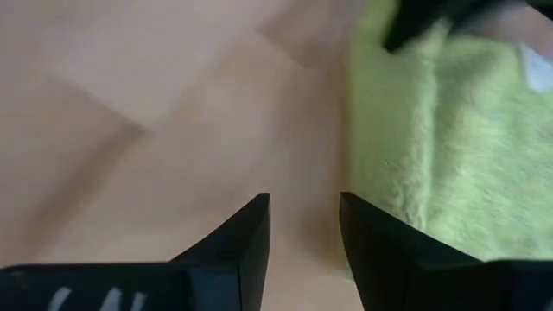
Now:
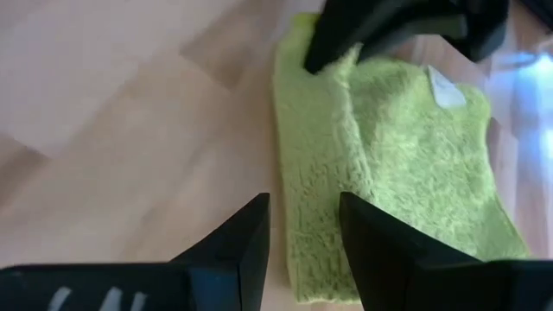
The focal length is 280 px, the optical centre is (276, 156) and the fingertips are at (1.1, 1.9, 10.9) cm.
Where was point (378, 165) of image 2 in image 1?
[459, 151]
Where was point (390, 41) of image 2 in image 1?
[481, 16]
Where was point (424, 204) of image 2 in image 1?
[510, 196]
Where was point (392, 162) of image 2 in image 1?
[474, 149]
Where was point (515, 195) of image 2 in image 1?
out of view
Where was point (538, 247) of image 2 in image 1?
out of view
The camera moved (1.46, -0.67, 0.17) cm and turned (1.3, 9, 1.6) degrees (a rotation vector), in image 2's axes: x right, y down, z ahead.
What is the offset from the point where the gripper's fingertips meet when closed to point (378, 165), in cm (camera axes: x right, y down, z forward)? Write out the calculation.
Same point in image 1: (459, 151)
Lens distortion: small
Without the rotation = (459, 151) rotated by (-1.3, -9, -1.6) degrees = (402, 153)
Disparity in x = 402 - 378 = 24 px
Pixels from centre = 402 - 276 = 126 px
Depth = (focal length * move right - pixels from centre * move ahead) / disparity = (280 * 1.46 - 126 * 0.17) / 24 = (408.8 - 21.42) / 24 = 387.38 / 24 = 16.1 cm
Right of the camera = (x - centre x) * depth / focal length = (378 - 276) * 16.1 / 280 = 5.9 cm
Down from the camera = (y - centre y) * depth / focal length = (165 - 156) * 16.1 / 280 = 0.5 cm
Offset = (right, down, depth) - fingertips = (5.9, 0.5, 16.1) - (1.1, 1.9, 10.9) = (4.8, -1.4, 5.2) cm
Between the fingers? no
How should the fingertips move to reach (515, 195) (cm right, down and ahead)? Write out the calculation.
Same point in image 1: out of view, so can't triangulate
Depth: about 24.5 cm
Right of the camera: about 21.1 cm
Down from the camera: about 3.4 cm
Offset = (right, down, depth) - fingertips = (21.1, 3.4, 24.5) - (1.1, 1.9, 10.9) = (20.0, 1.5, 13.6) cm
Between the fingers? no
